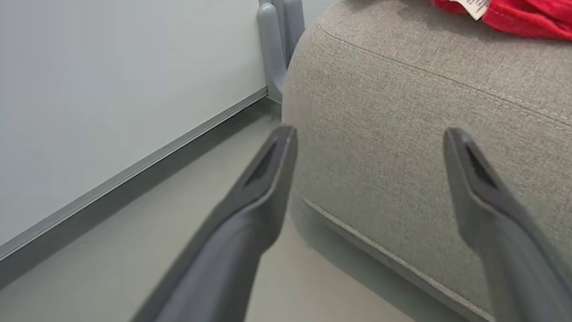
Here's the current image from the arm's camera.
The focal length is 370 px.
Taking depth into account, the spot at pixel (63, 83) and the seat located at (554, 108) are 19.9 inches apart.
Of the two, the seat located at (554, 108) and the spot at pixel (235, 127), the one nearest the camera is the seat located at (554, 108).
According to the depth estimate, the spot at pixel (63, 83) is 18.3 inches from the camera.
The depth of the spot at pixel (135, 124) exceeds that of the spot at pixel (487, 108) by 12.0 inches.
